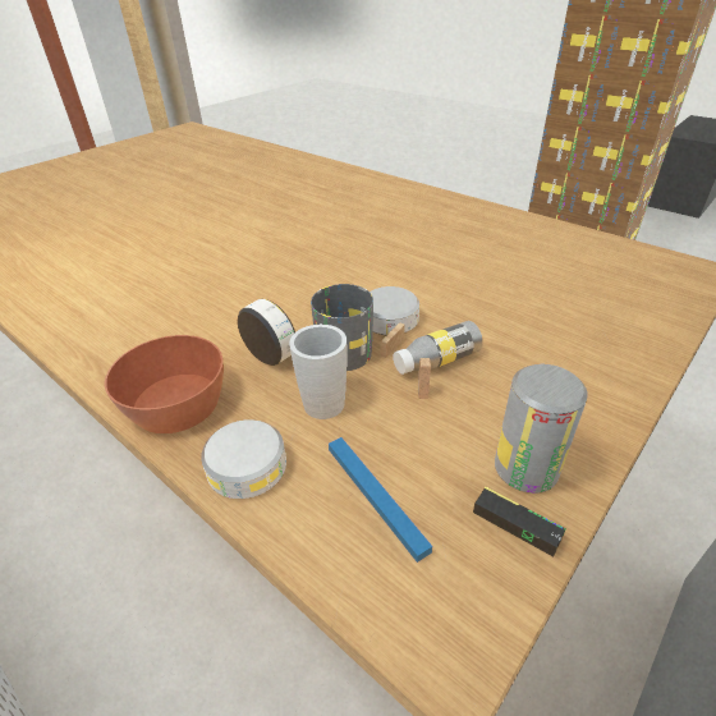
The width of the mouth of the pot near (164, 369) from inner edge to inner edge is 5 in.
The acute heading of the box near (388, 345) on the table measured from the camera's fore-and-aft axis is 34°.
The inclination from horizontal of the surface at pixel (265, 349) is 90°.
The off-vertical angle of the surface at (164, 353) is 15°.
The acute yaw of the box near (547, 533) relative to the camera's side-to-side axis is 36°.
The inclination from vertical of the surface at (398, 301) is 90°.
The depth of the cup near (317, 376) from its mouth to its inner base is 4 in.
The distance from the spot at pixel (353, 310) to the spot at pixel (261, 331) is 5 in.
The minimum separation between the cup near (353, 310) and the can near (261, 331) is 1 in.
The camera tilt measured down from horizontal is 39°.
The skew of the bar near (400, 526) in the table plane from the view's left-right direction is 57°.
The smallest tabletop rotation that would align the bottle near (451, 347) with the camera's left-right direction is 28°.
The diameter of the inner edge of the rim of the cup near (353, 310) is 3 in.
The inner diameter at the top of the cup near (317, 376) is 2 in.
